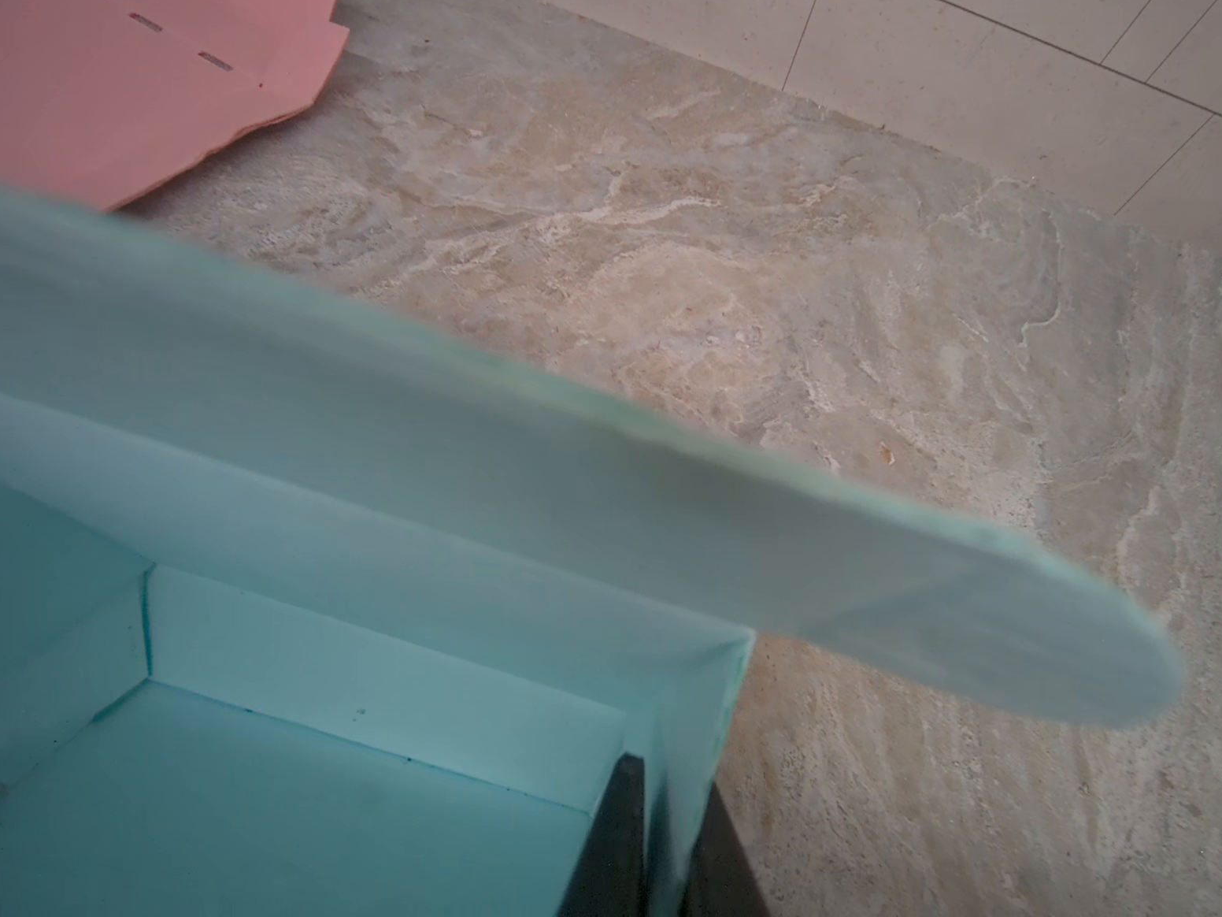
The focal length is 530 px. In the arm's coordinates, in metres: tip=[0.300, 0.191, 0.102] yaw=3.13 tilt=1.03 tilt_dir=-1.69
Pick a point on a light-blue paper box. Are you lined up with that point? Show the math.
Light-blue paper box: pixel (249, 744)
Going straight down, the gripper lands at: (592, 805)
Error right in the image ≈ -0.101 m
Error up in the image ≈ 0.014 m
Image right, in the arm's axes = (cos(yaw), sin(yaw)) = (cos(3.13), sin(3.13)) = (-1.000, 0.012)
Image up, in the arm's axes = (-sin(yaw), cos(yaw)) = (-0.012, -1.000)
Move = error right × image right + error up × image up = -0.101 × (-1.000, 0.012) + 0.014 × (-0.012, -1.000) = (0.101, -0.015) m
New position = tip + move = (0.300, 0.191) + (0.101, -0.015) = (0.401, 0.176) m
Length of the move = √(0.101² + (-0.015)²) = 0.102 m
Lined up (within 0.02 m)? 0.102 ≥ 0.02, so no
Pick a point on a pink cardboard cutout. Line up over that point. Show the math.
Pink cardboard cutout: pixel (91, 78)
Going straight down, the gripper lands at: (592, 805)
Error right in the image ≈ -0.264 m
Error up in the image ≈ 0.292 m
Image right, in the arm's axes = (cos(yaw), sin(yaw)) = (cos(3.13), sin(3.13)) = (-1.000, 0.012)
Image up, in the arm's axes = (-sin(yaw), cos(yaw)) = (-0.012, -1.000)
Move = error right × image right + error up × image up = -0.264 × (-1.000, 0.012) + 0.292 × (-0.012, -1.000) = (0.260, -0.295) m
New position = tip + move = (0.300, 0.191) + (0.260, -0.295) = (0.560, -0.104) m
Length of the move = √(0.260² + (-0.295)²) = 0.393 m
Already lined up (within 0.02 m)? 0.393 ≥ 0.02, so no
